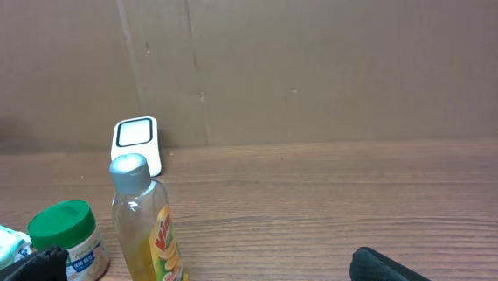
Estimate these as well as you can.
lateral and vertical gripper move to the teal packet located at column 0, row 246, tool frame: left: 24 centimeters; down: 15 centimeters
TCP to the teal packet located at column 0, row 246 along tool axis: 17 centimeters
